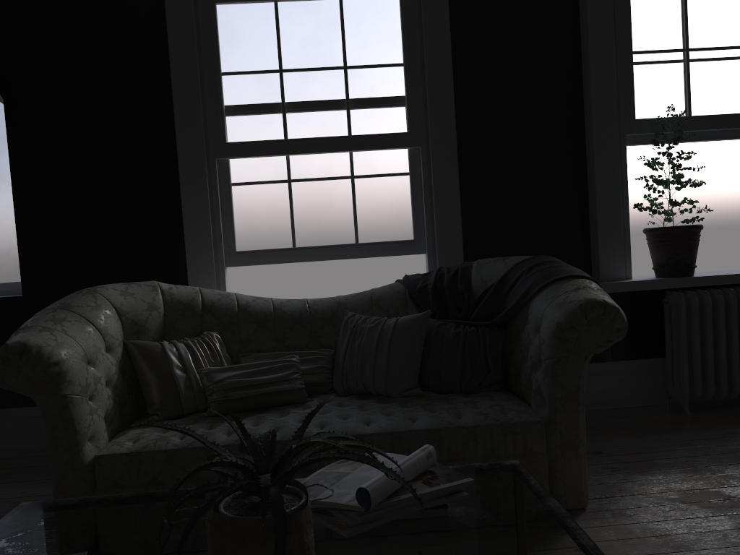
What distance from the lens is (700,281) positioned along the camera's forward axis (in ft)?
14.0

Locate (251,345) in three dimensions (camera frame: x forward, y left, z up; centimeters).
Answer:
(368, 68, -31)

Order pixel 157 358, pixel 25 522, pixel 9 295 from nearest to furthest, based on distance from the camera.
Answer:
pixel 25 522 < pixel 157 358 < pixel 9 295

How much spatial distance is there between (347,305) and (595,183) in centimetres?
193

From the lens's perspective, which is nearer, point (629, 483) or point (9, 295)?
point (629, 483)

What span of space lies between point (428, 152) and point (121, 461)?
271 cm

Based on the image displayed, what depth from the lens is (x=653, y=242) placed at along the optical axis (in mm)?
4326

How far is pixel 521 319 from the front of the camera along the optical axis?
10.9ft

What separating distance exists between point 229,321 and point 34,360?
3.83 feet

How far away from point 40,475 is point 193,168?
83.6 inches

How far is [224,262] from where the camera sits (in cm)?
427

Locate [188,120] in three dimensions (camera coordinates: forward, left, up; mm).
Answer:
(4171, 1178, 1107)

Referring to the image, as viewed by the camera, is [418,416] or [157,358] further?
[157,358]

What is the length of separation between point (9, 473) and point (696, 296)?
14.8ft

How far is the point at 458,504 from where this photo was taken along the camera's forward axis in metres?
1.60

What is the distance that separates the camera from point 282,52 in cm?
424

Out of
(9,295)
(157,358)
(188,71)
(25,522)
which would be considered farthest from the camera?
(9,295)

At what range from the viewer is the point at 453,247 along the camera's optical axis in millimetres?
4313

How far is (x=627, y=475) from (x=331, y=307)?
6.04ft

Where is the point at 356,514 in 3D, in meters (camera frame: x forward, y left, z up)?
(1.41, 0.03, -0.49)

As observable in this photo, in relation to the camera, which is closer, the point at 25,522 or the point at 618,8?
the point at 25,522

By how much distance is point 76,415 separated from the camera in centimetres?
276

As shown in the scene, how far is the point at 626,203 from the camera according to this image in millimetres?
4395
